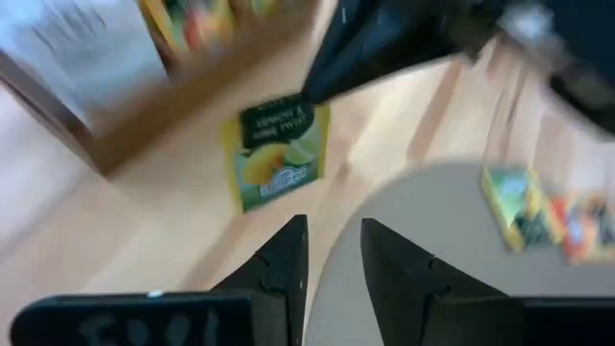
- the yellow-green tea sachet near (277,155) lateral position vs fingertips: Left: 2.8 centimeters.
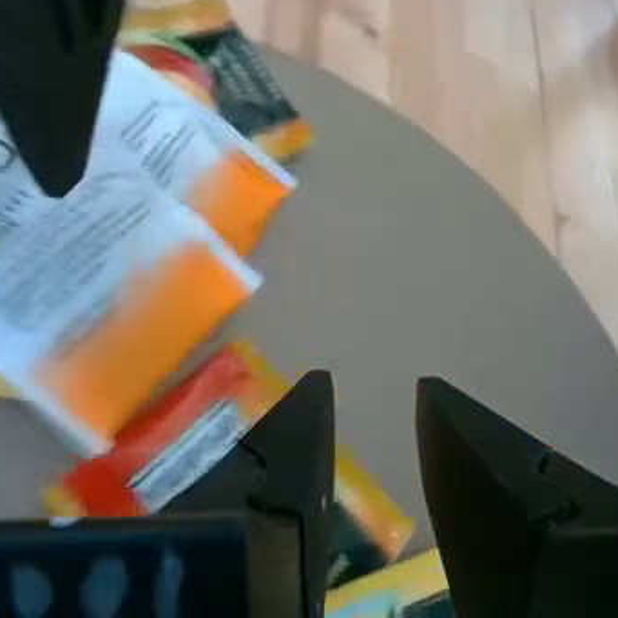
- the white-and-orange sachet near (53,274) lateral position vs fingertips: Left: 8.0 centimeters.
